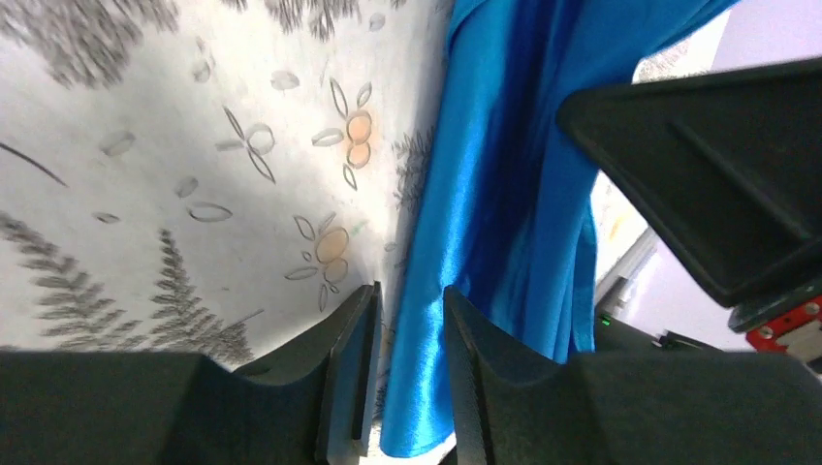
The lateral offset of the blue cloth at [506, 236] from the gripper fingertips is 4.3 cm right.
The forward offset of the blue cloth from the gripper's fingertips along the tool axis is 3.5 cm.
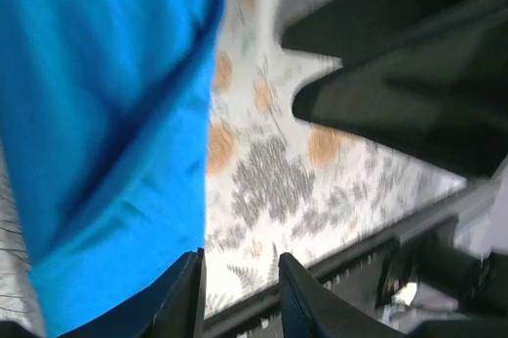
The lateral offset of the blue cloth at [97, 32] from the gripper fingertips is 4.8 cm left.
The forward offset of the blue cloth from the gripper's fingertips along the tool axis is 5.3 cm.
